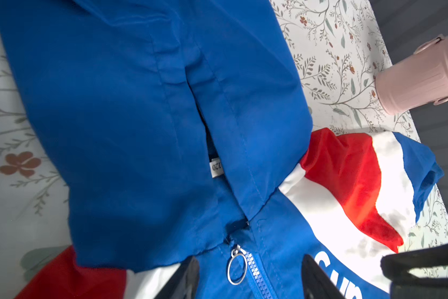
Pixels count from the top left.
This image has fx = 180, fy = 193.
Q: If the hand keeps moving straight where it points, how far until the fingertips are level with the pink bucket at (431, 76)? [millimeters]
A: approximately 269 mm
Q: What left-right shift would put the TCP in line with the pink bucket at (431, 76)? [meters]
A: right 0.310 m
